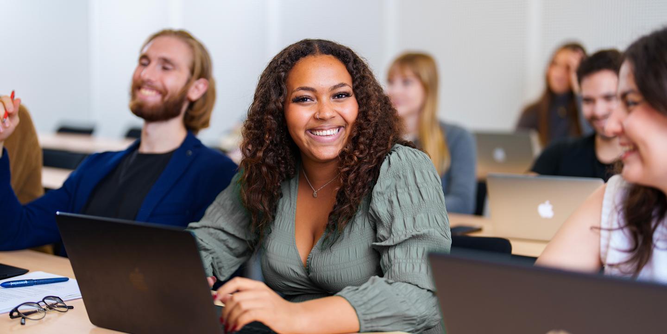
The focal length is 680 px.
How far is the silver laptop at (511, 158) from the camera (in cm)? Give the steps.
Edge pixels: (476, 152), (540, 152)
True span ≈ 39.0 cm
Apparent span = 540 − 476 = 64 px
Distance from the camera = focal length × true span ÷ apparent span = 680 × 39.0 ÷ 64 = 414.4 cm
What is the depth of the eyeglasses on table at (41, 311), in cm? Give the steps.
Edge pixels: (10, 318), (64, 301)
True span ≈ 13.7 cm
Apparent span = √((64 − 10)² + (318 − 301)²) = 57 px
Distance from the camera = focal length × true span ÷ apparent span = 680 × 13.7 ÷ 57 = 163.4 cm
